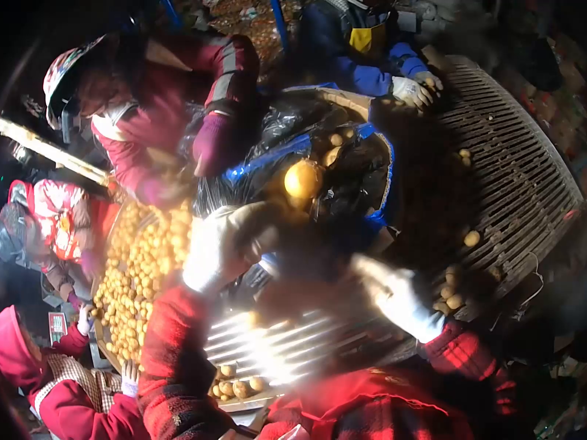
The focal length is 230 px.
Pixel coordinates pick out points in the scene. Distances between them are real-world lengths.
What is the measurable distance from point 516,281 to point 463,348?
0.392m

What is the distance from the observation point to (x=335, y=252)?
34.3 centimetres

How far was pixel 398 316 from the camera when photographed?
269 mm

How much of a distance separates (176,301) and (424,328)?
33.1cm

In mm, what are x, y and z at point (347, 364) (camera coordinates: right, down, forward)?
(130, 366, 478)

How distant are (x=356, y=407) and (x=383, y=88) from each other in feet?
2.560

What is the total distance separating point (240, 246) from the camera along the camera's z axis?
0.256 metres

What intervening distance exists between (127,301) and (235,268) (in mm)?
827

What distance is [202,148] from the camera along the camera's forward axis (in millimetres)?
398

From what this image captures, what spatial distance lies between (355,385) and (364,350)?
0.292m

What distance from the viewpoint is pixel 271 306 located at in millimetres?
400

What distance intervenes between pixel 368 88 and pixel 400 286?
63.5 centimetres

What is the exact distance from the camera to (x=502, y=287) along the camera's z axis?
377mm

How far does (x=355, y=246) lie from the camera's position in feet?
1.111

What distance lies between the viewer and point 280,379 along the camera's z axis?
497 mm

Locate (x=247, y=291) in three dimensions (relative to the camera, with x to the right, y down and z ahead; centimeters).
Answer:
(-8.8, 13.2, 40.1)

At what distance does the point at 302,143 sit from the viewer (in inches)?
15.91

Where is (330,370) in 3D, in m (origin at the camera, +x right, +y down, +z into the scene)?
(0.087, 0.385, 0.480)
